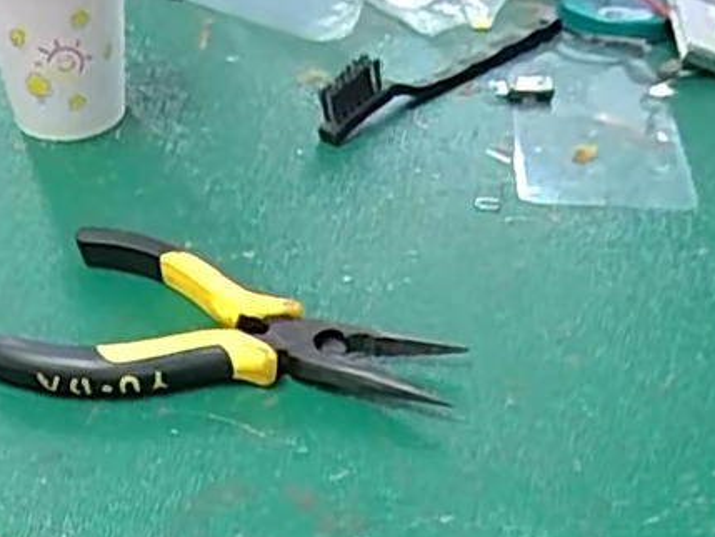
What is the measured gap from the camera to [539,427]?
1.073 ft

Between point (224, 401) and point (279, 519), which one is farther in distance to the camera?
point (224, 401)

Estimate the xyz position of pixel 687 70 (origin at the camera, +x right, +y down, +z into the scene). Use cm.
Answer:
(15.9, -9.5, 53.0)

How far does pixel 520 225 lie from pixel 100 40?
200mm

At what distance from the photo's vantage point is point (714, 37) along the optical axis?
53.4cm

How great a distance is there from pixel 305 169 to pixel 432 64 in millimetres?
121

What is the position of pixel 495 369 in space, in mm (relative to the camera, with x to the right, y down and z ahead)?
(46, 34, 351)

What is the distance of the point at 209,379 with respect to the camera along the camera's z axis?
0.337 meters

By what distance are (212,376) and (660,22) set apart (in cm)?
34.1

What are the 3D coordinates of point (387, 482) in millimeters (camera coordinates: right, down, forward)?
(9, 65, 308)

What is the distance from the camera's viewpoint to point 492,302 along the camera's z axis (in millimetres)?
383

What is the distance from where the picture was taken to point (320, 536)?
29.1cm

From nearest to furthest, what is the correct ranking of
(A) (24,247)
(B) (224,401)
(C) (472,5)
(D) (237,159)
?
1. (B) (224,401)
2. (A) (24,247)
3. (D) (237,159)
4. (C) (472,5)

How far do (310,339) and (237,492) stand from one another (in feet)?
0.209

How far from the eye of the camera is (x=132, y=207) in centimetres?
43.7

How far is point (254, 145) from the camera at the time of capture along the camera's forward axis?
47.1cm

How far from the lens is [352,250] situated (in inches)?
16.08

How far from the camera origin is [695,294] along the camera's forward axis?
0.388 metres

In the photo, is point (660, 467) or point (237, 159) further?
point (237, 159)

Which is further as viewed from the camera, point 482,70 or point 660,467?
point 482,70

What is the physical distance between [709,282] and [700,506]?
0.113 m

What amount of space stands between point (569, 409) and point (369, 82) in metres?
0.195

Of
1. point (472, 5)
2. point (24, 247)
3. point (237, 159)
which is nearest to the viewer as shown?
point (24, 247)
